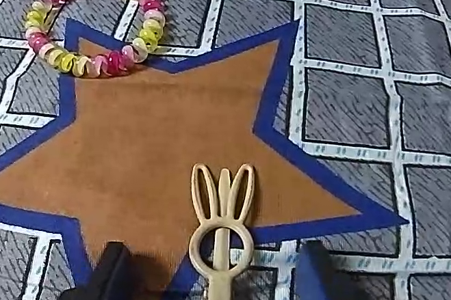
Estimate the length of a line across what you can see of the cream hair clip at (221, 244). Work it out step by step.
Physical size ≈ 2.0 cm
Edge pixels: (188, 243), (254, 246)
Size in pixels = √((254 - 188)² + (246 - 243)²) = 66 px
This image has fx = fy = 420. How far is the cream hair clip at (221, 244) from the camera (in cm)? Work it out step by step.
Depth = focal length · physical size / size in pixels = 420 · 2.0 / 66 = 12.7 cm
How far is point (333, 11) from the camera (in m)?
0.19
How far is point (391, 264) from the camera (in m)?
0.12
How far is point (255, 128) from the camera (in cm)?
15.4
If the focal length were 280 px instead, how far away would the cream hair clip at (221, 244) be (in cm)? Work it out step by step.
Depth = focal length · physical size / size in pixels = 280 · 2.0 / 66 = 8.5 cm
